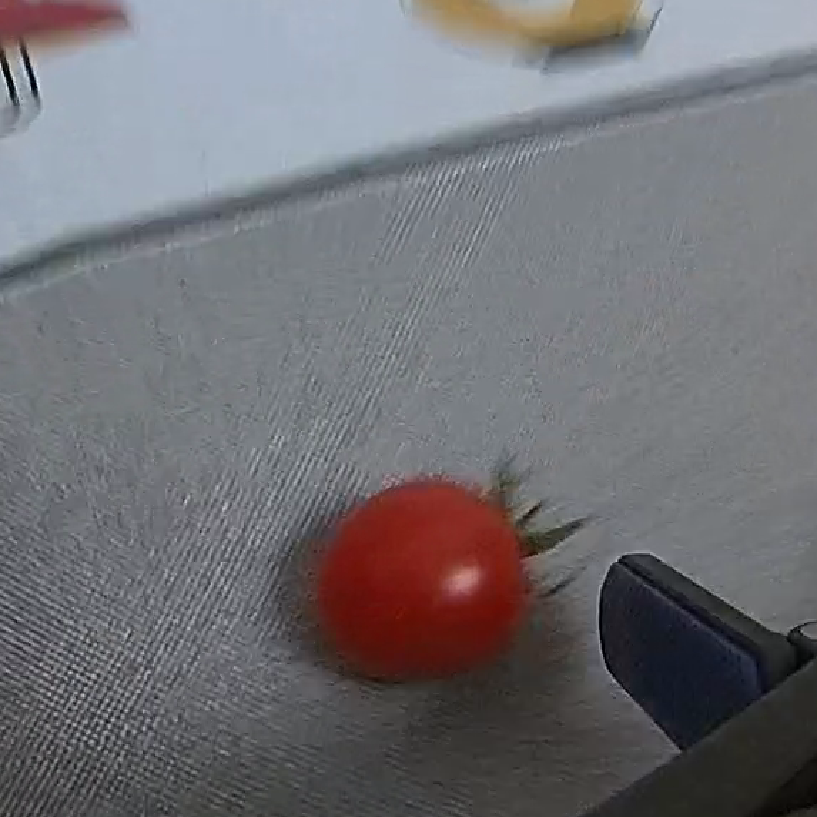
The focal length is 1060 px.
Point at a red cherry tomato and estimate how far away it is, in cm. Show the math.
Pixel: (421, 591)
Edges: (318, 578), (526, 578)
Size in the image = 526 − 318 = 208 px
True size ≈ 3.1 cm
Depth = focal length × true size ÷ size in the image = 1060 × 3.1 ÷ 208 = 15.8 cm
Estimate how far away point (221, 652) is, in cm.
16.0
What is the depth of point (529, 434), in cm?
18.1
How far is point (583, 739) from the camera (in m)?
0.15
